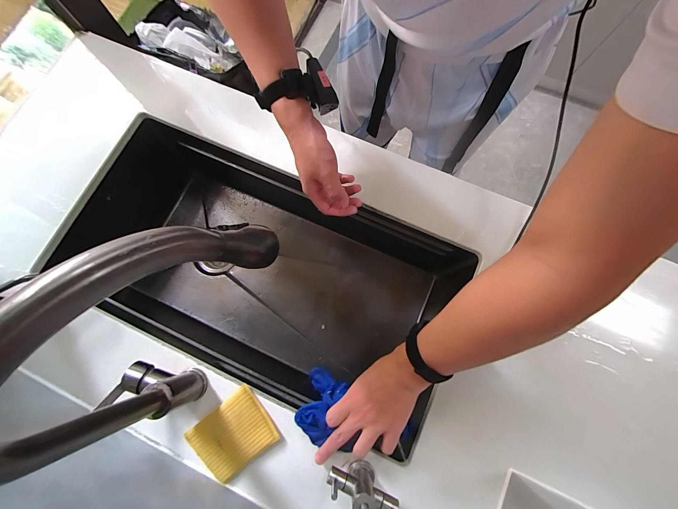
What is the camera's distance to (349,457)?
43.2 centimetres

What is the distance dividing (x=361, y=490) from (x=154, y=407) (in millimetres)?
278

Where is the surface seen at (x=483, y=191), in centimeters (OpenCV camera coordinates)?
(25.6, -11.2, 51.2)

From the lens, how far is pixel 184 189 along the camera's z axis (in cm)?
74.3

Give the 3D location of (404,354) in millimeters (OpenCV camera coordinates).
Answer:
(90, 139, 401)

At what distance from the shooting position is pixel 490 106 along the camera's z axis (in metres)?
0.511

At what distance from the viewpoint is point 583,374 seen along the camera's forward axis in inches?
17.28

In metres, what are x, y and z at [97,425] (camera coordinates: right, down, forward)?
(-0.226, 0.161, 0.271)

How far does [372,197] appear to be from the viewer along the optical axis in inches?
21.03

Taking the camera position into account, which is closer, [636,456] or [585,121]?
[636,456]

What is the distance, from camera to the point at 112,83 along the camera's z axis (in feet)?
2.407

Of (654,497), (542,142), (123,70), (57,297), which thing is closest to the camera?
(57,297)

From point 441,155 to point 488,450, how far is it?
0.562 meters

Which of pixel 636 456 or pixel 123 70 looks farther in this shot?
pixel 123 70

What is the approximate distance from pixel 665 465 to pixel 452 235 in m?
0.443

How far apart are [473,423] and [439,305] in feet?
0.830

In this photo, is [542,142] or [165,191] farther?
[542,142]

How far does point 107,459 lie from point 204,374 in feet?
0.473

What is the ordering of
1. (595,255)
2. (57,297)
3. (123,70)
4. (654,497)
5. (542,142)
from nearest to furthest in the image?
(57,297) → (595,255) → (654,497) → (123,70) → (542,142)

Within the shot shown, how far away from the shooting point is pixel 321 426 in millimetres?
426

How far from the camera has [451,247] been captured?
0.537 metres

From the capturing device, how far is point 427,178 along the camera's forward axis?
1.757 feet

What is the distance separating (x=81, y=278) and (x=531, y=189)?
154.5cm
